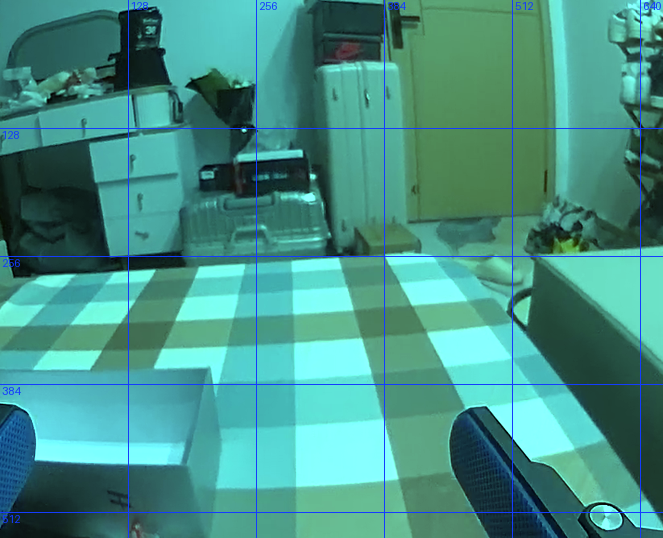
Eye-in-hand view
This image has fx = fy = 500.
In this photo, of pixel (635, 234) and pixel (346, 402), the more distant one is pixel (635, 234).
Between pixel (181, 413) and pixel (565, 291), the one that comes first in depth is pixel (181, 413).
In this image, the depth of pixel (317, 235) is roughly 1592 mm.
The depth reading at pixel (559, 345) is 443 mm.
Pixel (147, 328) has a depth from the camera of 494 mm.
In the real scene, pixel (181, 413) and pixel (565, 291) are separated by 360 mm, point to point.
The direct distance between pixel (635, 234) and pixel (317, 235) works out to 1110 mm.
